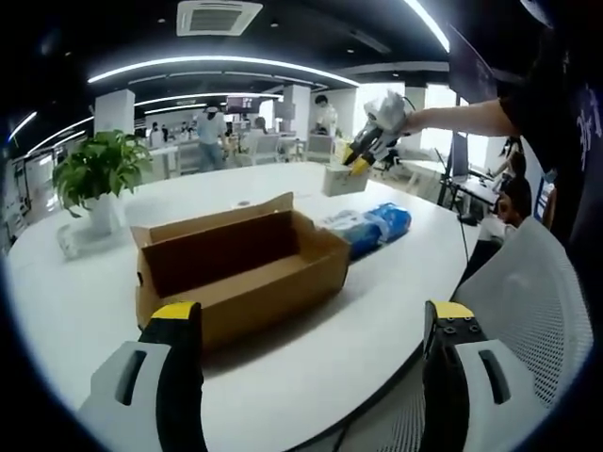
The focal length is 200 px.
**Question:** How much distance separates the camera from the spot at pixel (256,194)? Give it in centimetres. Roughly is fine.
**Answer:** 71 cm

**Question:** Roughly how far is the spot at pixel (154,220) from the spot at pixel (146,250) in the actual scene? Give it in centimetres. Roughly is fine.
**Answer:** 34 cm

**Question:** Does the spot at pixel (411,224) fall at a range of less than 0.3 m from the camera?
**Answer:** Nope

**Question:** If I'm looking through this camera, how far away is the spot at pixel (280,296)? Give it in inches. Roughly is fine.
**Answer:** 9 in

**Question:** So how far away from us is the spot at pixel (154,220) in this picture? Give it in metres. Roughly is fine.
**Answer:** 0.47 m

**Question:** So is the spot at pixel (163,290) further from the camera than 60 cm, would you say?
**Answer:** Nope

